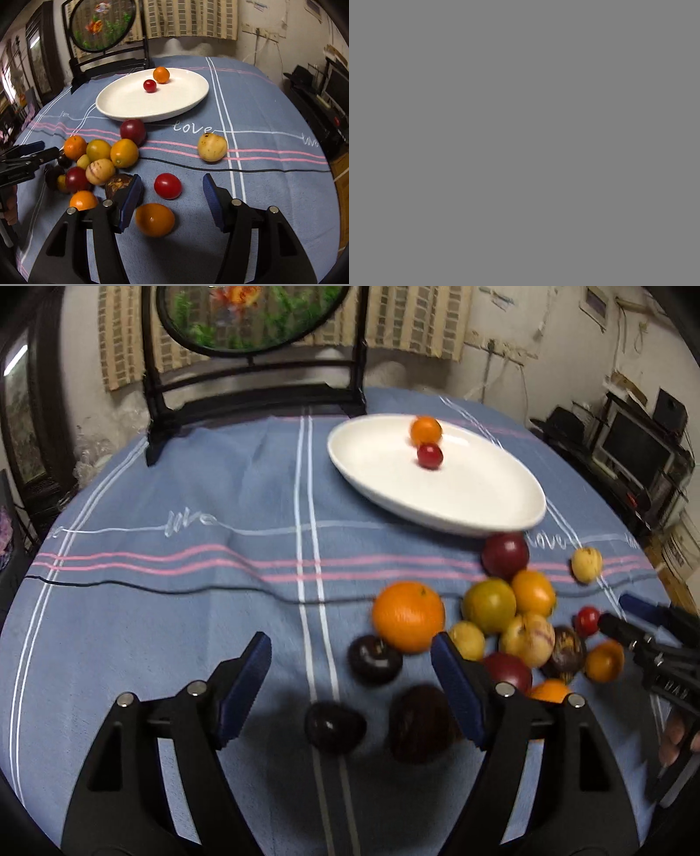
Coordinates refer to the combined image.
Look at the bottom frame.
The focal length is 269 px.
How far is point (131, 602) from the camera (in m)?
0.157
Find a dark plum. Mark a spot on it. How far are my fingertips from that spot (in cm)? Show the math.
Where the fingertips would meet: pixel (348, 634), depth ≈ 13.1 cm
Dark plum: pixel (374, 659), depth ≈ 13.3 cm
Forward = object depth − fingertip depth = 13.3 − 13.1 = 0.2 cm
Right of the fingertips ≈ 1.3 cm
Down from the fingertips ≈ 1.4 cm
Distance = √(forward² + right² + down²) = √(0.2² + 1.3² + 1.4²) = 1.9 cm
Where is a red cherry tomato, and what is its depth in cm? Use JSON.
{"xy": [429, 456], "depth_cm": 27.4}
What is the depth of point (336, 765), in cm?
11.1
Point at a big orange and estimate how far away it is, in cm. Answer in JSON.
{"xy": [407, 616], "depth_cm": 13.9}
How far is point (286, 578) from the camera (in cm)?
18.7
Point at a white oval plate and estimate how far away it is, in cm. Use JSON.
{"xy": [463, 491], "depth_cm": 27.1}
